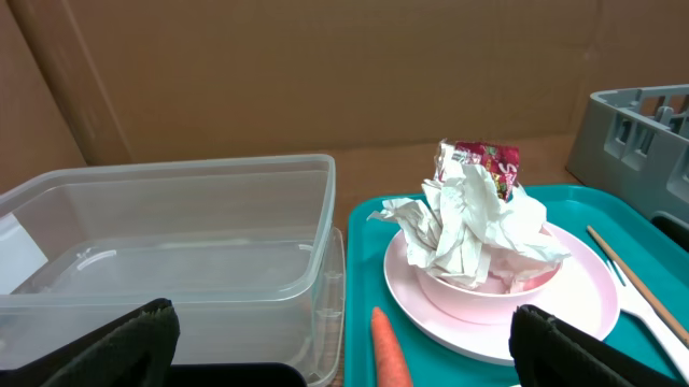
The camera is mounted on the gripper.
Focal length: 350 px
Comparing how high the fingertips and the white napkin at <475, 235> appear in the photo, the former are lower.
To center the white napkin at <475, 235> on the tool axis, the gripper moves 95 millimetres to the right and 68 millimetres down.
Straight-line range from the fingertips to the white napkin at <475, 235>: 187 millimetres.
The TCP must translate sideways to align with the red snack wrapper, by 129 millimetres to the right.
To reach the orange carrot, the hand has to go right.
